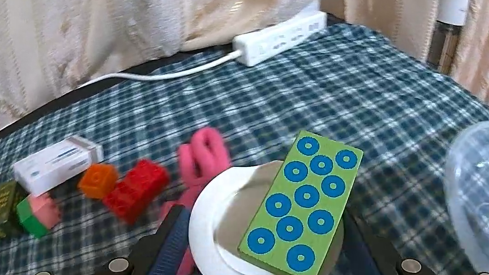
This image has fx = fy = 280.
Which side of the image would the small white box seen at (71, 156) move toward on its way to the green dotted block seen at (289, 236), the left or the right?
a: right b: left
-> a
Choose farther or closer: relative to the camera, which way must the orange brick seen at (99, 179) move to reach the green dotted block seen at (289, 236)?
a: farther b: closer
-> b
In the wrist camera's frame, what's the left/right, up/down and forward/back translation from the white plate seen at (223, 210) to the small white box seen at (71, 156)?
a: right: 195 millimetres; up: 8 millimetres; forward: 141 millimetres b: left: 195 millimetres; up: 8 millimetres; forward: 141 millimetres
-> b
